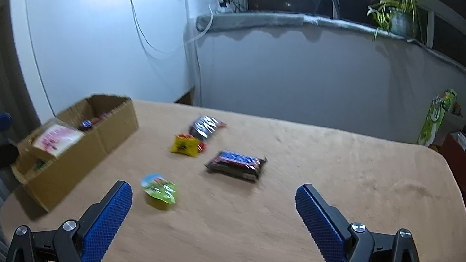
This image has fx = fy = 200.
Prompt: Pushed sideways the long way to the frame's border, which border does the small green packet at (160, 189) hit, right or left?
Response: Right.

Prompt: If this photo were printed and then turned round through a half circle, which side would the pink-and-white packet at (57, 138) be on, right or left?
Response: Right.

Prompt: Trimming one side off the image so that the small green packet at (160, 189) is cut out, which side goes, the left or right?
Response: Left.

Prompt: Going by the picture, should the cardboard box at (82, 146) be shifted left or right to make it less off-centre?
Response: Right.

